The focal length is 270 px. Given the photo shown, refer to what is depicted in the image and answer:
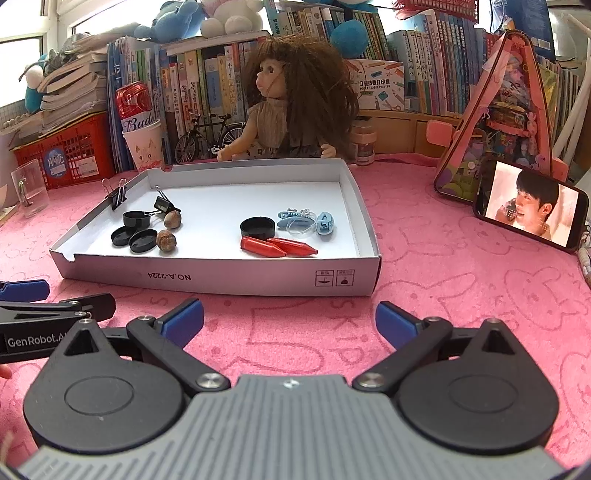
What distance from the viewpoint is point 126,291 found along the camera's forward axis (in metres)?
0.198

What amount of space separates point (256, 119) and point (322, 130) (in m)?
0.116

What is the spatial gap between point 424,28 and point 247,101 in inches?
14.82

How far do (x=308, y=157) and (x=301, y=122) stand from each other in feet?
0.176

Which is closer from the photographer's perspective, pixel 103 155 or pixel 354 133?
pixel 354 133

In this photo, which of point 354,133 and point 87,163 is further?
point 87,163

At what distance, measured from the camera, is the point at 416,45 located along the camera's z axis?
38.6 centimetres

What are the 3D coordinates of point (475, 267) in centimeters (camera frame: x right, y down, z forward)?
(16.7, 2.9, 21.1)

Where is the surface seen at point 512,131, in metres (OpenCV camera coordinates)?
(0.282, -0.134, 0.250)

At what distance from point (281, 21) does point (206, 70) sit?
0.178 meters

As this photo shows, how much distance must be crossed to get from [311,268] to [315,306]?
30 mm

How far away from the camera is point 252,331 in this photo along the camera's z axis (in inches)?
6.72

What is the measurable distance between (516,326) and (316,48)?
0.406 meters

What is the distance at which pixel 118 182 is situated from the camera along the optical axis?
457 millimetres

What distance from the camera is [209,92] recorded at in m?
0.479

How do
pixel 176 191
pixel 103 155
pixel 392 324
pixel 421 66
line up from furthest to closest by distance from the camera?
1. pixel 103 155
2. pixel 421 66
3. pixel 176 191
4. pixel 392 324

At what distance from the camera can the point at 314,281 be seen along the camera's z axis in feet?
0.606

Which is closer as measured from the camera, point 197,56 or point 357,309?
point 357,309

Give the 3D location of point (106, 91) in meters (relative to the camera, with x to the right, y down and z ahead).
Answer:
(-0.398, -0.307, 0.429)

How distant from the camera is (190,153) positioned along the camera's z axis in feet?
1.632

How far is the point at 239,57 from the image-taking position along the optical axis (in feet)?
1.437

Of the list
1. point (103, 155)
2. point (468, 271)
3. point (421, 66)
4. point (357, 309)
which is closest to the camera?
point (357, 309)

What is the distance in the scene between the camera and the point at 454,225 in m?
0.274
